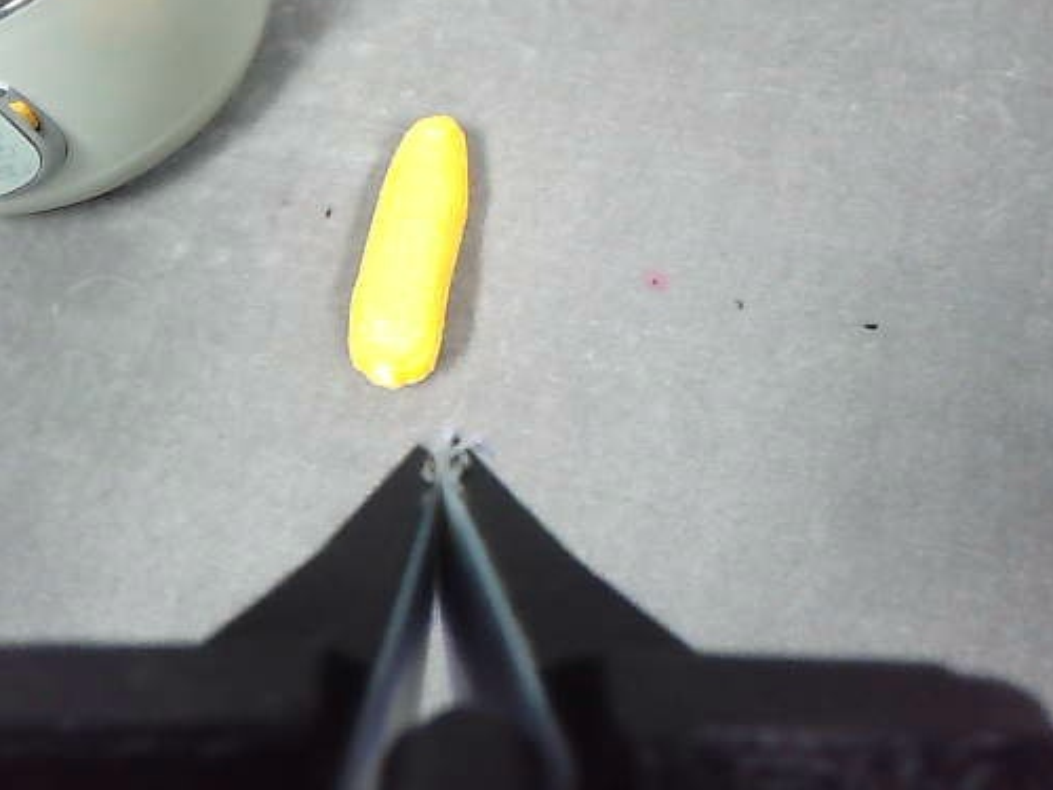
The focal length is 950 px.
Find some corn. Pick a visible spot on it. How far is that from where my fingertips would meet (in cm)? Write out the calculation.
Where the fingertips would meet: at (449, 466), depth ≈ 13.4 cm
Corn: at (409, 251), depth ≈ 40.6 cm
Ahead = object depth − fingertip depth = 40.6 − 13.4 = 27.2 cm
Right of the fingertips ≈ -1.8 cm
Down from the fingertips ≈ -4.0 cm
Straight-line distance = √(ahead² + right² + down²) = √(27.2² + (-1.8)² + (-4.0)²) = 27.6 cm
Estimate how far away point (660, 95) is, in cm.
46.1
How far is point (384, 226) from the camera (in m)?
0.417
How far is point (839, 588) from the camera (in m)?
0.357
